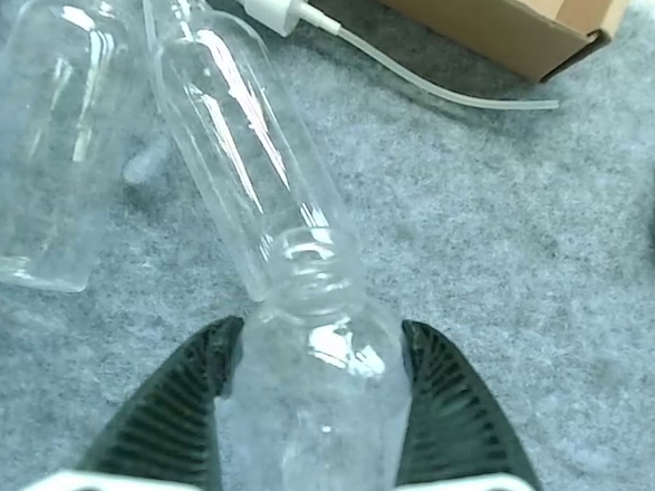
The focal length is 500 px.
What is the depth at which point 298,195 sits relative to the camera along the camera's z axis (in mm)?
155

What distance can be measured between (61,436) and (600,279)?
0.211 m

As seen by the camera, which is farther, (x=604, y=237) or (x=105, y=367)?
(x=604, y=237)

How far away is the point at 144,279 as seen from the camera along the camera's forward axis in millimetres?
185

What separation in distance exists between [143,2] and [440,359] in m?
0.159

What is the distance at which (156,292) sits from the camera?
185 millimetres

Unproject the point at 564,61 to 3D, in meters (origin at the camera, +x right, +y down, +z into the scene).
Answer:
(0.087, -0.068, 0.183)

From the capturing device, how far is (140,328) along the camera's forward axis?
184 mm

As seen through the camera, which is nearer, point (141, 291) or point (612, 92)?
point (141, 291)

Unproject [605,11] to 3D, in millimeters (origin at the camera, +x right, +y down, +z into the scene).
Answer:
(93, -78, 166)

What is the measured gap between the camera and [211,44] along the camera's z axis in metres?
0.163

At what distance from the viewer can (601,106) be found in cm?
20.8

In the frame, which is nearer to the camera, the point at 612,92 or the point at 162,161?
the point at 162,161

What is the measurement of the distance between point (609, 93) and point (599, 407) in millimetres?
129

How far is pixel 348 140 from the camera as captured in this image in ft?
0.644

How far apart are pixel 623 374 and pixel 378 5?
0.177m

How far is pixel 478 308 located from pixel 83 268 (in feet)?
0.483

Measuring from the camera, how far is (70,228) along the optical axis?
0.595 feet

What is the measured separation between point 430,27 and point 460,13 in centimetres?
1.9

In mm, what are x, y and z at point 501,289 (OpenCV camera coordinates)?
(69, 17, 198)

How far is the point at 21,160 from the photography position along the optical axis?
0.568 ft
